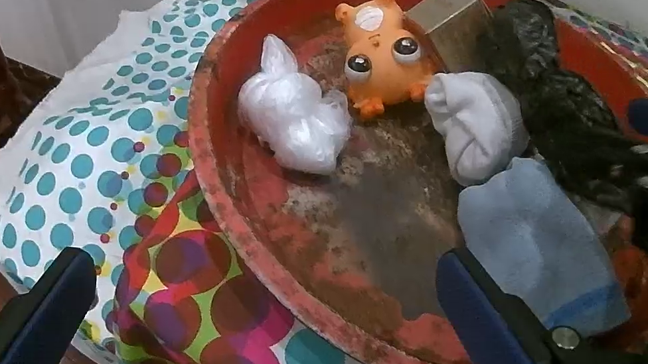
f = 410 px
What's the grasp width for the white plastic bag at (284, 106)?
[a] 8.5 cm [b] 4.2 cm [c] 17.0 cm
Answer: [b]
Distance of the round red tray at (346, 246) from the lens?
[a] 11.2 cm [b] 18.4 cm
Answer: [b]
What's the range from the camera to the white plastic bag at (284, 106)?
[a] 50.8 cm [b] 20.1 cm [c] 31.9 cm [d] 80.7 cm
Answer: [b]
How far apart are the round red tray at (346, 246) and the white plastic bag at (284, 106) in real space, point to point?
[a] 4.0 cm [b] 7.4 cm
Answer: [b]
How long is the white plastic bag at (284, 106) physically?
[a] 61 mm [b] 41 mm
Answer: [a]
